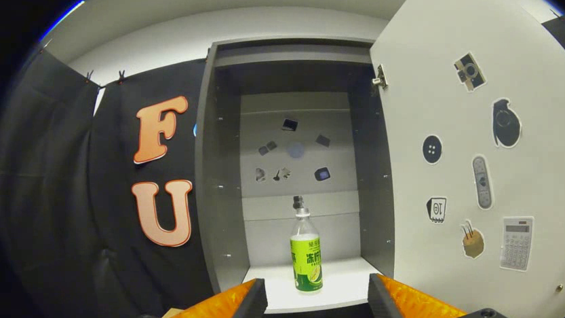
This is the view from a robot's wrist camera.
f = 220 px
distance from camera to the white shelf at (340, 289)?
The camera is 38.1 cm from the white shelf at (340, 289).
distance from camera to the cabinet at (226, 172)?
The camera is 53.0 cm from the cabinet at (226, 172).
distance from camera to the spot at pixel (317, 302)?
The camera is 33.4 cm from the spot at pixel (317, 302).
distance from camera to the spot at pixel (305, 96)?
The camera is 71.8 cm from the spot at pixel (305, 96).
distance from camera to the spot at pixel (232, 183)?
The camera is 57.4 cm from the spot at pixel (232, 183).
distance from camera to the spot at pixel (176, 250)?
The camera is 79.4 cm from the spot at pixel (176, 250).
